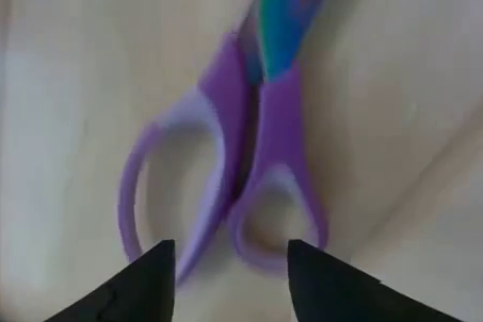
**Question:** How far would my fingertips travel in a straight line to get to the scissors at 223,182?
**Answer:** 2.5 centimetres, roughly.

